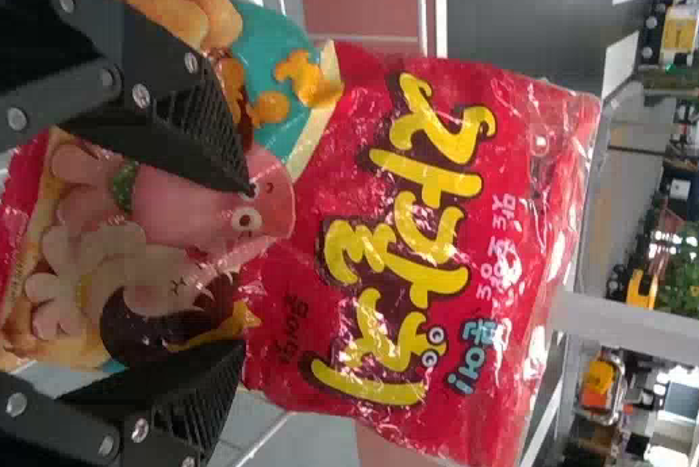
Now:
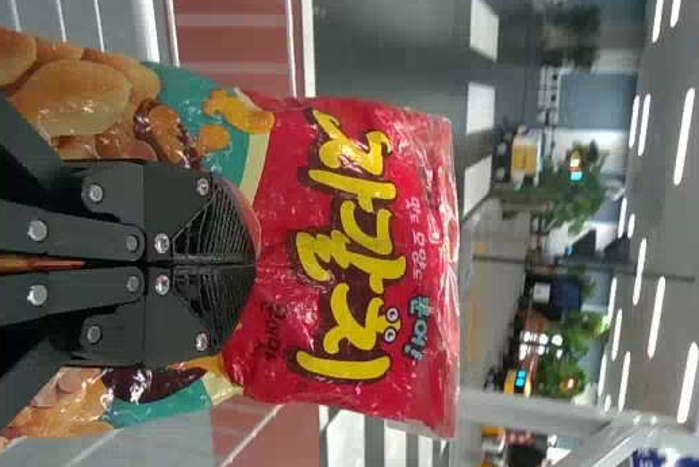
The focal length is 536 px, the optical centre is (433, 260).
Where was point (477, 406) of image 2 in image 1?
[656, 331]
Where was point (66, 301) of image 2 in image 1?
on the gripper
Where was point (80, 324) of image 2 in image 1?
on the gripper
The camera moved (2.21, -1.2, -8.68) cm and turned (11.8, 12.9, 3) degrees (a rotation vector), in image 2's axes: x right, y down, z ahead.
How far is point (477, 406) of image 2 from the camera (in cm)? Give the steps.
In image 1: (656, 331)
Lens distortion: small
With the camera's turn undone = (656, 331) rotated by (-11.8, -12.9, -3) degrees = (537, 431)
Shift in x = 537 - 477 = 60 px
Pixels from centre = 537 - 433 = 104 px
Depth = (focal length * move right - pixels from centre * move ahead) / shift = (536 * 2.21 - 104 * (-8.68)) / 60 = (1184.56 - (-902.72)) / 60 = 2087.28 / 60 = 34.8 cm
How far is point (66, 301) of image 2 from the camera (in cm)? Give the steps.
In image 1: it moves with the camera, so can't triangulate
Depth ≈ 10.2 cm
